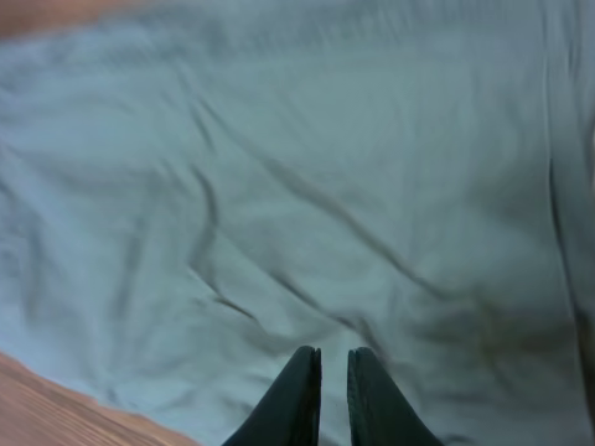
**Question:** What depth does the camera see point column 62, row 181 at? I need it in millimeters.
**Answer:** 331 millimeters

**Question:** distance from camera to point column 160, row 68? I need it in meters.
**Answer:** 0.269 meters

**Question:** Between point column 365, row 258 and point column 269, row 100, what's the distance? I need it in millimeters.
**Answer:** 103 millimeters

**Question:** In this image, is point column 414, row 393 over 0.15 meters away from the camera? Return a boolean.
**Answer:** true

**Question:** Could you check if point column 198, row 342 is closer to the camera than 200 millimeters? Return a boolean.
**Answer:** false

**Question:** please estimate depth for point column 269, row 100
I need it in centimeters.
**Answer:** 22.8 centimeters

